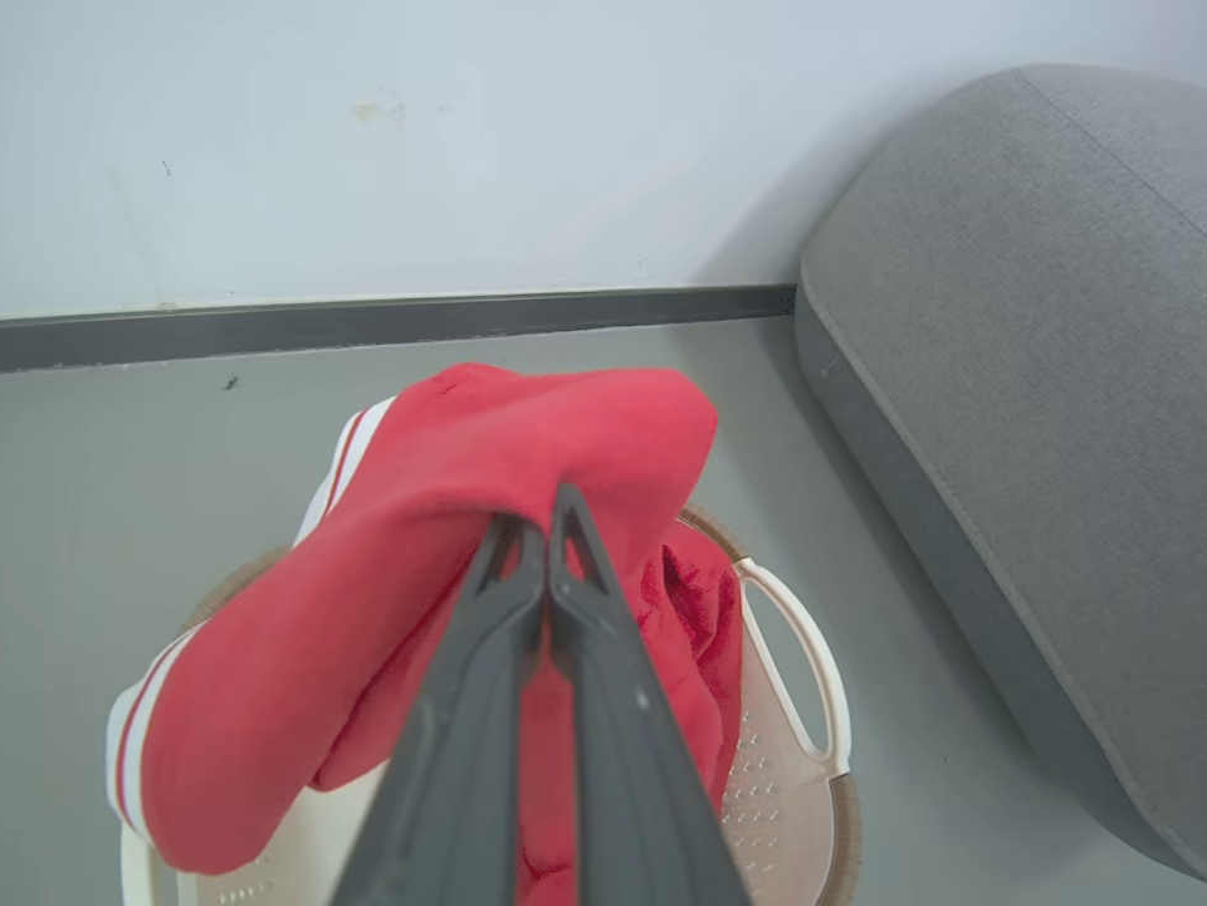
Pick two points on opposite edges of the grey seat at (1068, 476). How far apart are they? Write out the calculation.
Actual size ≈ 51.1 cm
Opposite edges: (1068, 67), (1068, 788)
Size in the image = 788 - 67 = 721 px
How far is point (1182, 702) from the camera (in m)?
0.340
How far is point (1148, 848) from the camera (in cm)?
38.2
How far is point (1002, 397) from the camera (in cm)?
40.9
